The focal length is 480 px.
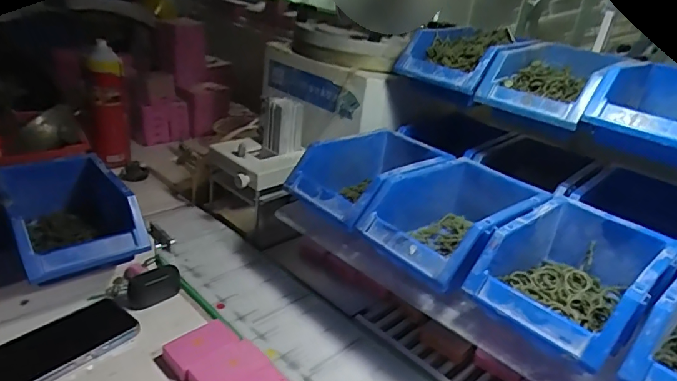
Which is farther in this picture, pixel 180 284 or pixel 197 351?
pixel 180 284

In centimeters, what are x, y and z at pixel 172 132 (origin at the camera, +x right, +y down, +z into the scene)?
(-38.4, -13.5, 109.8)

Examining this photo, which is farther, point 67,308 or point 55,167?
point 55,167

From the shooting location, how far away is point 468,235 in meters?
0.435

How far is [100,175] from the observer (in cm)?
61.4

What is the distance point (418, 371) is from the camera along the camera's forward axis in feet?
1.683

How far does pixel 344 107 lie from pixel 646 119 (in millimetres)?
383

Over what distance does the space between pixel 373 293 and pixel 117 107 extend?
642mm

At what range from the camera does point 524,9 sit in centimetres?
100.2

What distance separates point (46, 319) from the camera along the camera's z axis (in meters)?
0.531

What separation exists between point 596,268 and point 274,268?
388 mm

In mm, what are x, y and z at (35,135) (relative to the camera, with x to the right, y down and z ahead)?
(-512, -92, 807)

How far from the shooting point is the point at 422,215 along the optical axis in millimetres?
565

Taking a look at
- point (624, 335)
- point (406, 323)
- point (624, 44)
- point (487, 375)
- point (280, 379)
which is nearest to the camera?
point (624, 335)

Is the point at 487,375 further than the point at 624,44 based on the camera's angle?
No

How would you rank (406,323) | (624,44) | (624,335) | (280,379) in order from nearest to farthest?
(624,335) < (280,379) < (406,323) < (624,44)

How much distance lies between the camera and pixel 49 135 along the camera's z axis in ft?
2.648

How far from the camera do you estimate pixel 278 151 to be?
737 mm

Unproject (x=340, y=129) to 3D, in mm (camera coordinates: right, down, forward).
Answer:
(2, -94, 739)

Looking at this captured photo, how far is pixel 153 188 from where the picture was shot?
3.081 ft

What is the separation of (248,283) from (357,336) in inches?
6.18

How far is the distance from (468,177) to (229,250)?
1.124 feet

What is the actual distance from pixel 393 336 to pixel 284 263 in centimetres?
19.7
